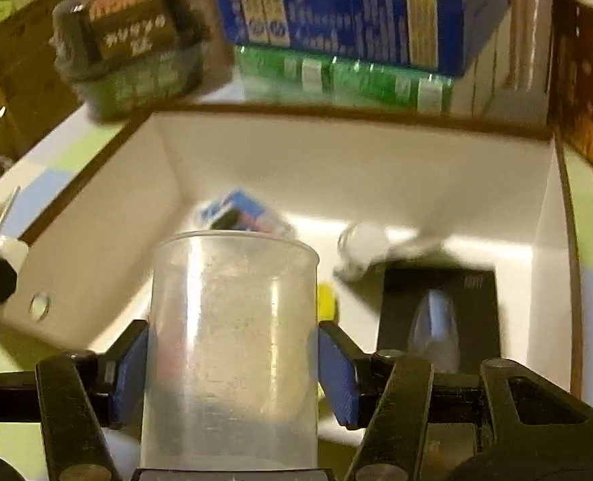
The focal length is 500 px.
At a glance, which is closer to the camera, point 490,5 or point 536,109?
point 490,5

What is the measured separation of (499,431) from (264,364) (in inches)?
2.51

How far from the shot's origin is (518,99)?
0.512 meters

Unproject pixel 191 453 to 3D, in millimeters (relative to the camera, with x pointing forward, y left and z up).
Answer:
(110, 23, -51)

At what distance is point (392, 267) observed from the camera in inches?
13.15

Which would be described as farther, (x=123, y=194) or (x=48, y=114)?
(x=48, y=114)

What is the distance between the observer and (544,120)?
47.9 centimetres

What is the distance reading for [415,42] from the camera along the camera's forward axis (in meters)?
0.394

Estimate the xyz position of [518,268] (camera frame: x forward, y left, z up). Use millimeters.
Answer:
(358, -170, -23)

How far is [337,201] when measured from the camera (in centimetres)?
40.7

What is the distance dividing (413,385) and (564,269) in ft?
0.663

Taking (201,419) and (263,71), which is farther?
(263,71)

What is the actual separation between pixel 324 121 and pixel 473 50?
0.550ft

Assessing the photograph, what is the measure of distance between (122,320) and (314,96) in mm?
277

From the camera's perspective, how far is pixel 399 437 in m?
0.070

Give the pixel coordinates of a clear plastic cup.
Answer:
(230, 338)

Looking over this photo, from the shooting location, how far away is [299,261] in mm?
132

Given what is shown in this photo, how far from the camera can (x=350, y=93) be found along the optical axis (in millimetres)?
455
